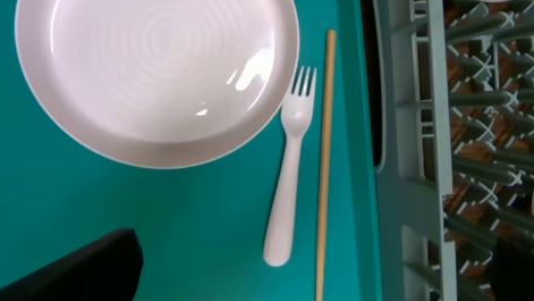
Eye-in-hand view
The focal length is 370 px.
**Question:** If this photo were placed immediately to the right of another photo, would the teal tray at (45, 195) be closer to the join than to this photo's outer edge?
**Answer:** Yes.

**Question:** Which vertical edge of the picture, right or left, is nearest to the pale plate at (155, 27)?
**Answer:** Left.

